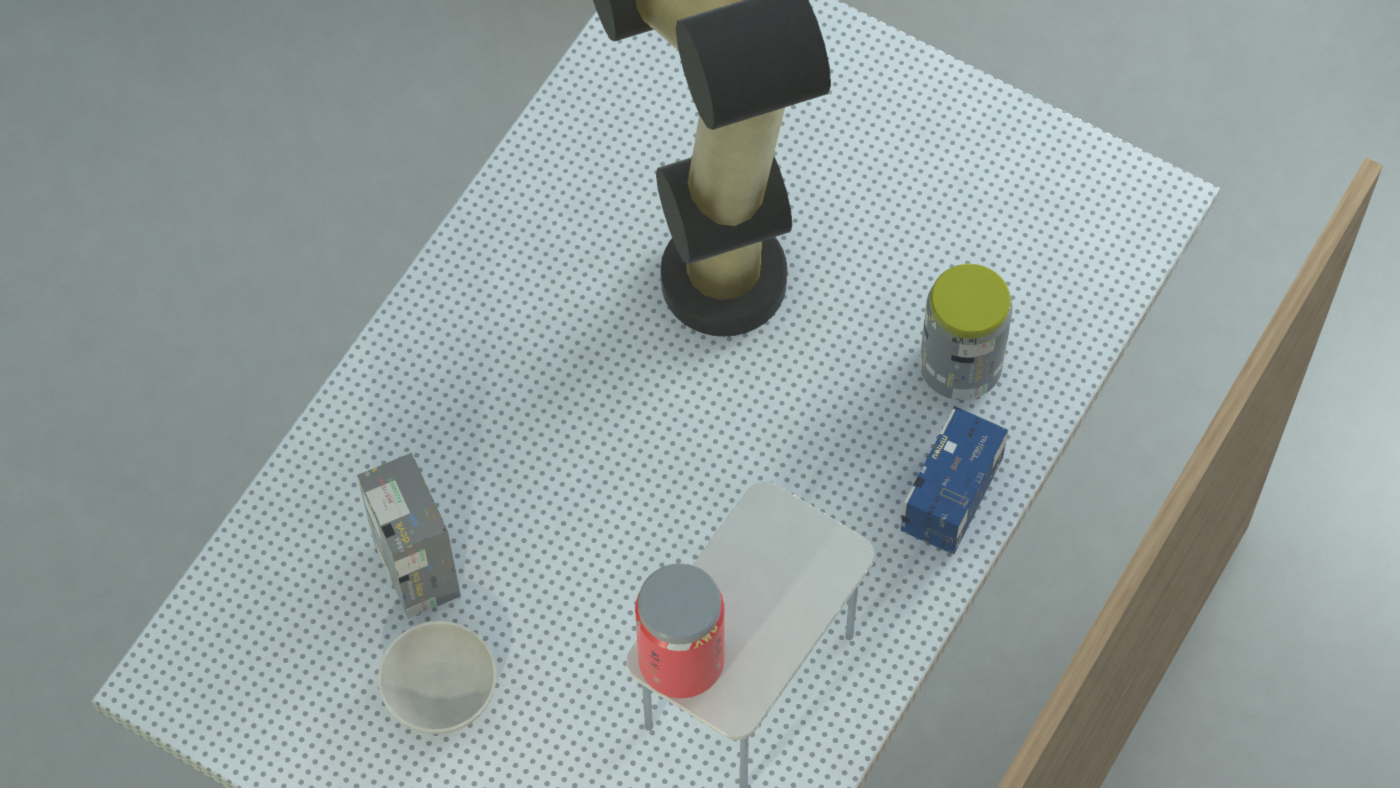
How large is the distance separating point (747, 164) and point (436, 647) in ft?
1.968

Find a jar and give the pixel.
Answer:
(680, 630)

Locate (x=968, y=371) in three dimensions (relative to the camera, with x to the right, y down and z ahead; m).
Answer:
(0.281, -0.024, 3.206)

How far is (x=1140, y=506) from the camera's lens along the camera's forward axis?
4.046 meters

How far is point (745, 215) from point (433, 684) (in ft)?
1.883

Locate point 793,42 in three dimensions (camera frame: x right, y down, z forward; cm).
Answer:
(8.4, -31.6, 275.4)

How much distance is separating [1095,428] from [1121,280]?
0.784 m

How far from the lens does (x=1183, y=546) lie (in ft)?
10.649

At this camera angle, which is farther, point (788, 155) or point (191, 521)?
point (191, 521)

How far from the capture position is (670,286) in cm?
329.7

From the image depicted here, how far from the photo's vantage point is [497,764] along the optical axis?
10.148ft

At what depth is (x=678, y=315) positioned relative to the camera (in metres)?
3.305

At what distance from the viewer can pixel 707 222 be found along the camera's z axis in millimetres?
3128

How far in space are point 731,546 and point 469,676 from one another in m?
0.335

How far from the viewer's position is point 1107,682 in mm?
3207

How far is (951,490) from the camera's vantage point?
3.146 metres

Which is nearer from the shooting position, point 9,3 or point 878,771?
point 878,771

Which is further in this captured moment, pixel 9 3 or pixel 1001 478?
pixel 9 3
